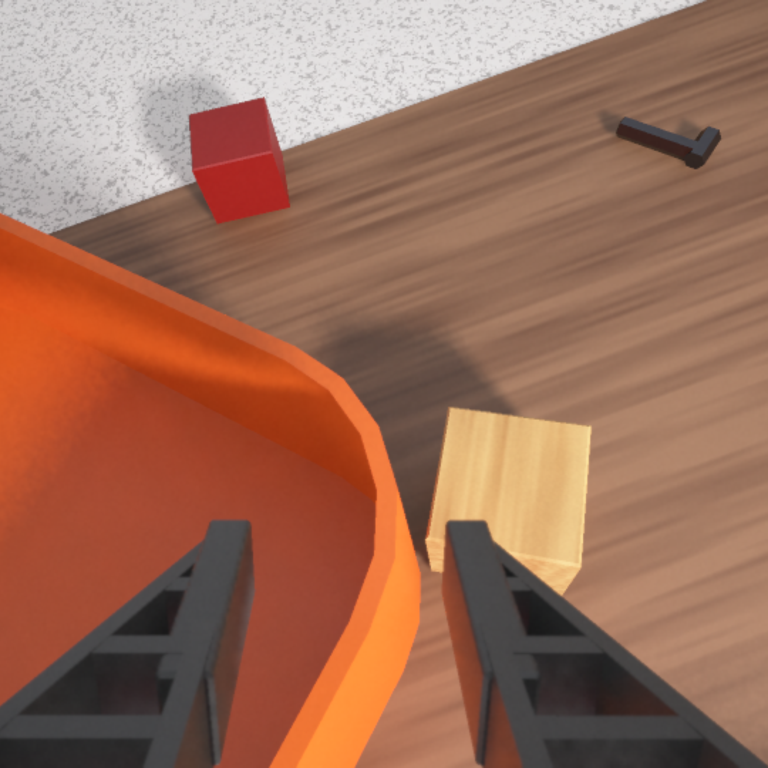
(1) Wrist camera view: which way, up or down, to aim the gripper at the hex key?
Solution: up
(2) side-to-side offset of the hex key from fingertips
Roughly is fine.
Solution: 12 centimetres right
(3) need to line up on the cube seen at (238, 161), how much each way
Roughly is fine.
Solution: 4 centimetres left / 5 centimetres up
